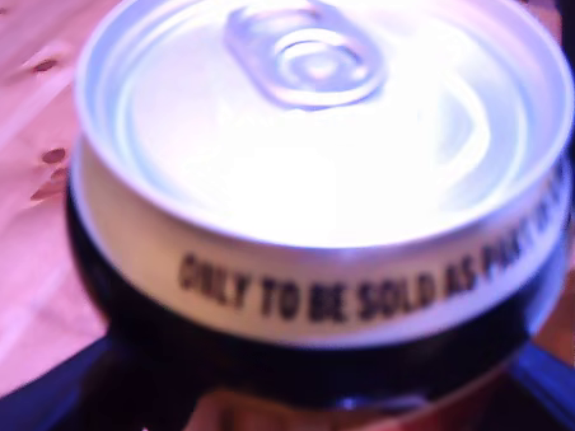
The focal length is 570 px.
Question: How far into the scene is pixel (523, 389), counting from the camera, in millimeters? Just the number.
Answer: 96

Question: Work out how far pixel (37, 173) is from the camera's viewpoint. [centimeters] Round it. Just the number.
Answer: 37

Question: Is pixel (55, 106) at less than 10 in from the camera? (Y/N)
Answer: N

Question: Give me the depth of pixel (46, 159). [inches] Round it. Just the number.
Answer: 15

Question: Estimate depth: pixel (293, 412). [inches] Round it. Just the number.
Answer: 3

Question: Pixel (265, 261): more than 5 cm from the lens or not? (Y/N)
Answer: Y

